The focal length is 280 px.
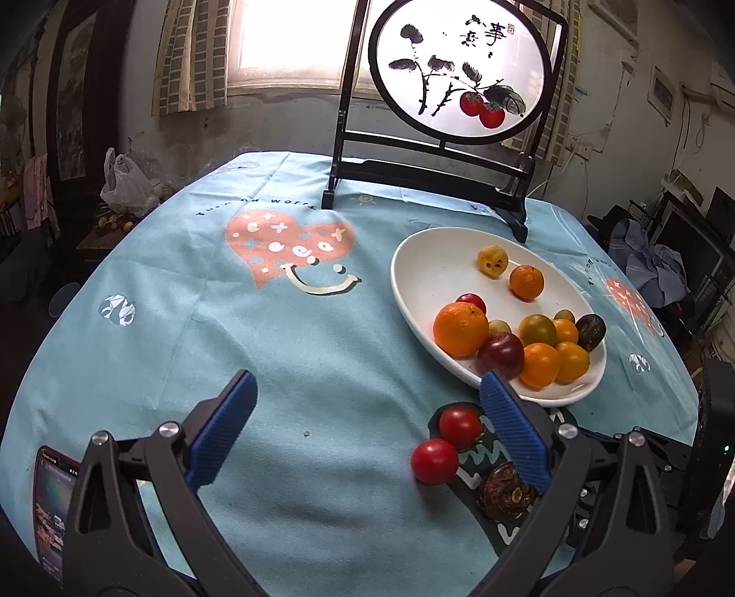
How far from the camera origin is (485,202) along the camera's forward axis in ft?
1.572

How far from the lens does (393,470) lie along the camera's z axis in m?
0.154

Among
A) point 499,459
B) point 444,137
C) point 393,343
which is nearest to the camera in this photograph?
point 499,459

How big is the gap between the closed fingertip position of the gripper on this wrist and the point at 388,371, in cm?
8.7

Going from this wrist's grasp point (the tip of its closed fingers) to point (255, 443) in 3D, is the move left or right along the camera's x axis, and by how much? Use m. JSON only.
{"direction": "left", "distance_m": 0.071}

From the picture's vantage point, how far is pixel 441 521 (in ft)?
0.422

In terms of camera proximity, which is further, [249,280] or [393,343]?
[249,280]

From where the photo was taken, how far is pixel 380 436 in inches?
6.79

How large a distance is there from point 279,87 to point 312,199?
2.582ft

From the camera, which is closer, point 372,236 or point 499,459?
point 499,459

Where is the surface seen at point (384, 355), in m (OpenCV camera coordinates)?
(0.013, 0.052, 0.223)

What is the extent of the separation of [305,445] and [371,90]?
107.5cm

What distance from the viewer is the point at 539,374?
19.0cm

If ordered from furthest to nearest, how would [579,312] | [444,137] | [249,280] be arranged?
[444,137], [579,312], [249,280]

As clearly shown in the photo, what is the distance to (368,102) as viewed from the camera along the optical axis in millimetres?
878

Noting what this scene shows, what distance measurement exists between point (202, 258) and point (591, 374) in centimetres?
41.3

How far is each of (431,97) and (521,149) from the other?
600 mm

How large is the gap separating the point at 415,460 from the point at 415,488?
2.3 cm

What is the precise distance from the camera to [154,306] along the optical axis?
207 millimetres

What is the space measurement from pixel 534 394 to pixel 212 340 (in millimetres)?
272

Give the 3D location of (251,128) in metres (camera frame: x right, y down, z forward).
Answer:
(-0.458, -0.645, 0.917)

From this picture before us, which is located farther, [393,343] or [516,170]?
[516,170]

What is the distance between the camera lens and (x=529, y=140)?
404 mm

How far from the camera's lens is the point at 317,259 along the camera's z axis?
11.88 inches

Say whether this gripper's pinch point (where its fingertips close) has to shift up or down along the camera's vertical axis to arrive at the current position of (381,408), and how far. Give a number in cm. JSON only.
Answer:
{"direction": "down", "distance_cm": 4.8}

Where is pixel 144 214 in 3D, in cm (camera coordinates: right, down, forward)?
(-84.9, -29.1, 79.6)

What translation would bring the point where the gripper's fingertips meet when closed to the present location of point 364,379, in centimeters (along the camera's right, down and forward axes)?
(-0.2, 3.0, 7.2)
